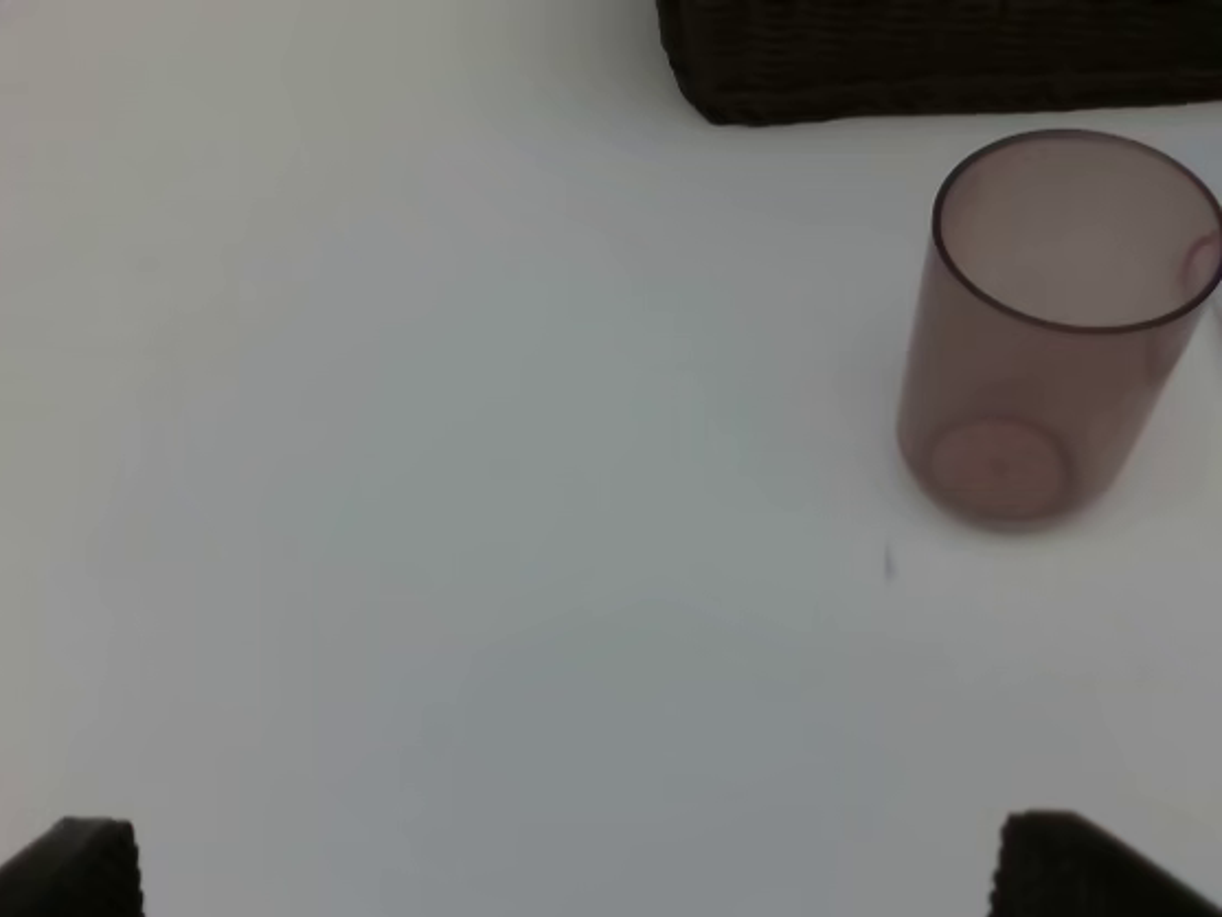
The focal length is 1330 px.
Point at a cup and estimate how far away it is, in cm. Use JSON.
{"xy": [1049, 327], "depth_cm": 31.5}
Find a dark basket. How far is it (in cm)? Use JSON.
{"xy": [915, 66], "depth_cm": 47.0}
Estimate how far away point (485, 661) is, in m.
0.38
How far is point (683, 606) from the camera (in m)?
0.39
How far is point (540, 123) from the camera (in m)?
0.50
